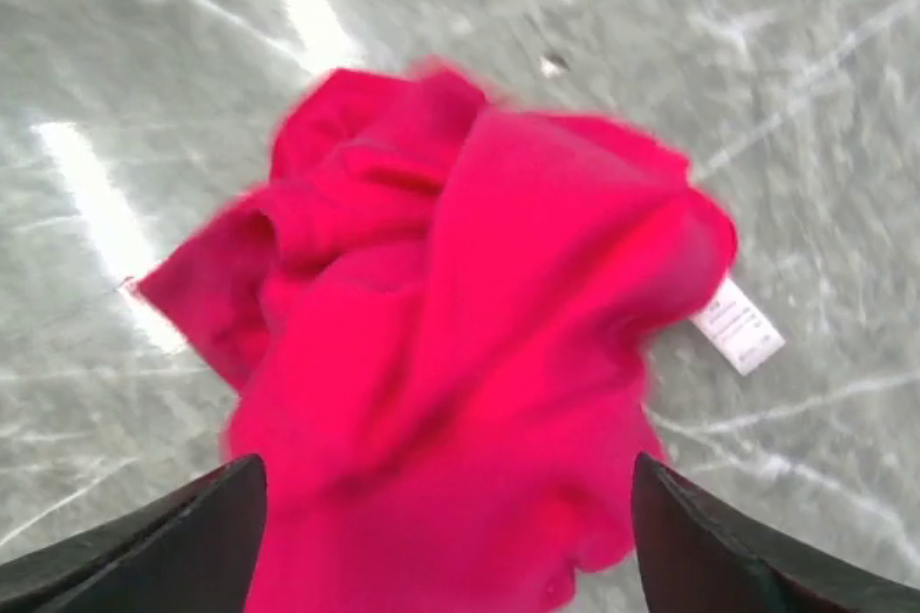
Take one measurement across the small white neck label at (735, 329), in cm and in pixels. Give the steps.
Actual size ≈ 2.8 cm
Opposite edges: (717, 346), (757, 309)
Apparent size = sqrt((757 - 717)^2 + (346 - 309)^2) = 54 px
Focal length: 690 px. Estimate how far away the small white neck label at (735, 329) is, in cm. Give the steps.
Depth = focal length * actual size / apparent size = 690 * 2.8 / 54 = 35.8 cm
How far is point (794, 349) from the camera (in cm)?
35.8
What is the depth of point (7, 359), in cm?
32.2
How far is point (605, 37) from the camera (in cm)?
33.7
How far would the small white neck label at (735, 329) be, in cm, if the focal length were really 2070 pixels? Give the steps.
Depth = focal length * actual size / apparent size = 2070 * 2.8 / 54 = 107.3 cm
